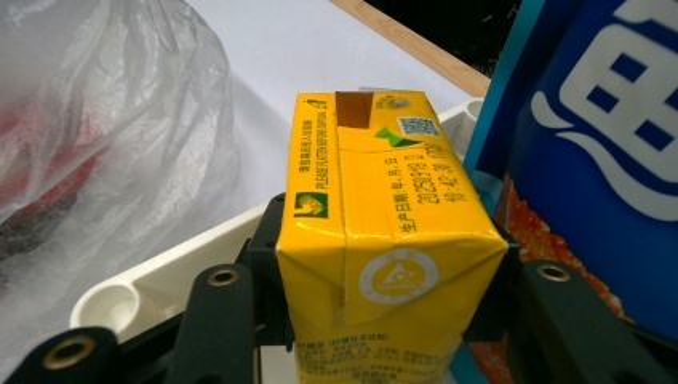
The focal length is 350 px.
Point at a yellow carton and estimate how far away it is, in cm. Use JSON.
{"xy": [392, 245], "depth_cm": 6.5}
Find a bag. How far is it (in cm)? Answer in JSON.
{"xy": [120, 165], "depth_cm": 13.6}
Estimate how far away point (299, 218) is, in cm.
6.9
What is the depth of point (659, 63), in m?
0.068
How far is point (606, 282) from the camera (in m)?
0.086
